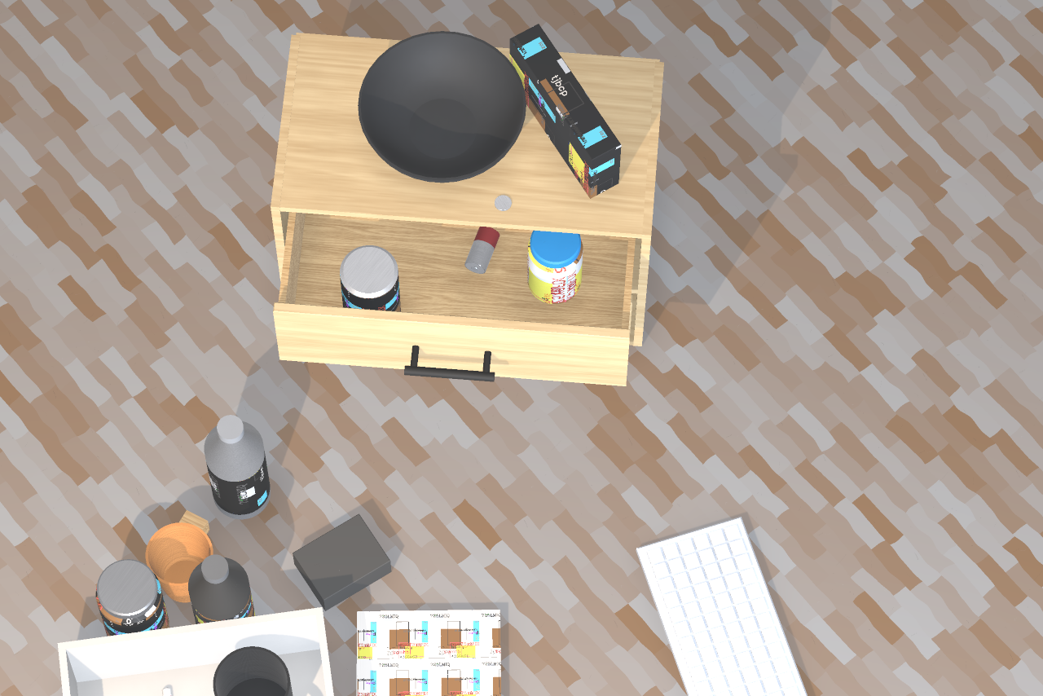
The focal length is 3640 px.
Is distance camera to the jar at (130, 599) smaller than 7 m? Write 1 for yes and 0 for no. 1
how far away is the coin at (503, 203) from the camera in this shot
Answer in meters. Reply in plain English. The coin at (503, 203) has a depth from the camera of 4.11 m.
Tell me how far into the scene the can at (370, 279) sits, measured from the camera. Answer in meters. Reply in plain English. The camera is separated from the can at (370, 279) by 4.10 m.
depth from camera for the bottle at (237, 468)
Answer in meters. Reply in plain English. The estimated depth of the bottle at (237, 468) from the camera is 4.16 m.
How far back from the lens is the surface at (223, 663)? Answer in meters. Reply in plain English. From where the picture was taken, the surface at (223, 663) is about 4.11 m away.
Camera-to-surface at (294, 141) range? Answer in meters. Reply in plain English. The distance from the camera to the surface at (294, 141) comes out to 4.15 m.
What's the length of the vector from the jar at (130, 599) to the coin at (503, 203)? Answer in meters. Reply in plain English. The vector from the jar at (130, 599) to the coin at (503, 203) has a length of 0.61 m.
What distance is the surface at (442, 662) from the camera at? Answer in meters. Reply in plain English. The distance from the camera to the surface at (442, 662) is 4.20 m.
